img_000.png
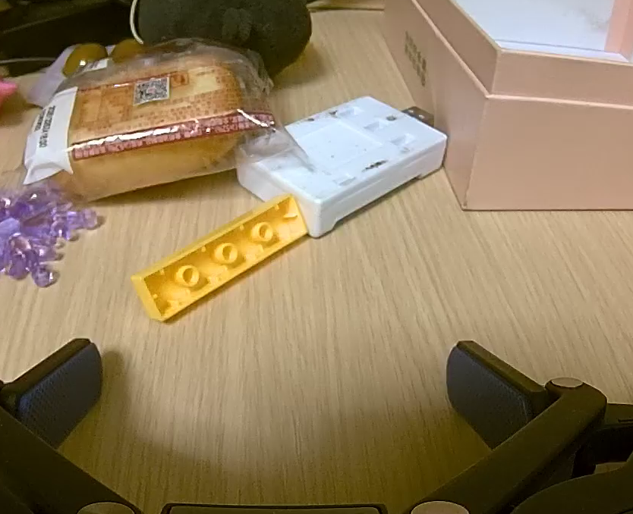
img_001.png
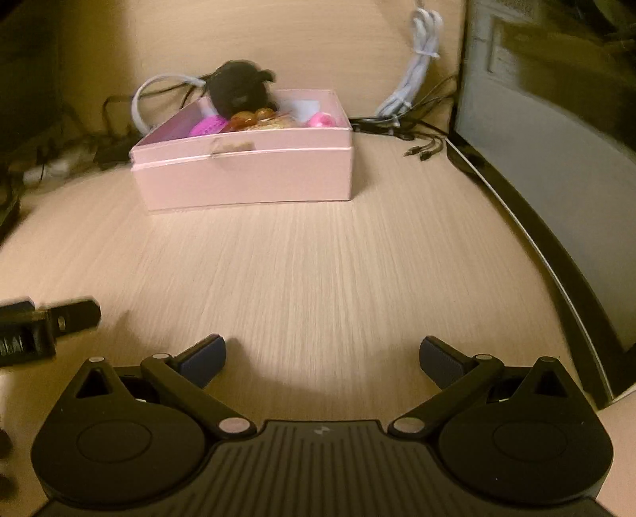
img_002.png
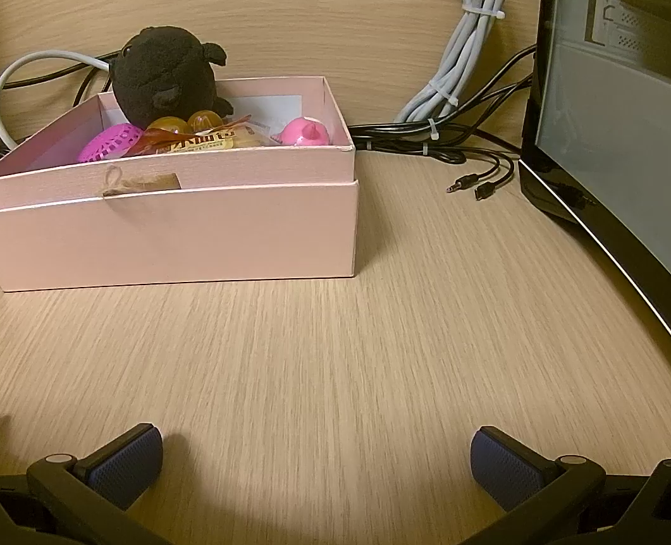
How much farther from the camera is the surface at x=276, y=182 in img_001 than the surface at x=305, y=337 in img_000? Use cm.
6 centimeters.
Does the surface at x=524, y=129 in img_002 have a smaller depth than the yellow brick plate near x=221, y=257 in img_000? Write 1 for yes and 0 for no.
0
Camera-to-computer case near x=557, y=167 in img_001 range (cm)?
15 centimeters.
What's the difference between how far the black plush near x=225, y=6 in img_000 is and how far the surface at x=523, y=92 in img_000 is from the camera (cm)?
6 centimeters.
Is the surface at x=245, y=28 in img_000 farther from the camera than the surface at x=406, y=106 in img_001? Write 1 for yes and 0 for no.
0
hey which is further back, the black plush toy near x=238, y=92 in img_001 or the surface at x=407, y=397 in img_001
The black plush toy near x=238, y=92 in img_001.
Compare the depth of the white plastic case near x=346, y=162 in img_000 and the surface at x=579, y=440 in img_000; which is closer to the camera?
The surface at x=579, y=440 in img_000.
